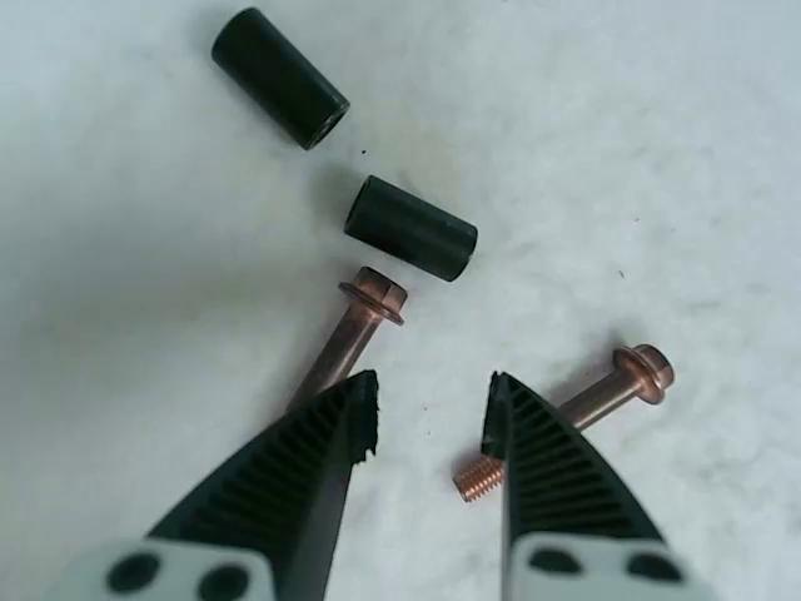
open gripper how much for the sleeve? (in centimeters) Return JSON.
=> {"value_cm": 1.7}
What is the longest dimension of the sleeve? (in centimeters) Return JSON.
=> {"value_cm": 3.4}
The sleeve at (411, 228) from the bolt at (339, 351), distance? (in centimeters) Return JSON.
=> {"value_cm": 3.9}
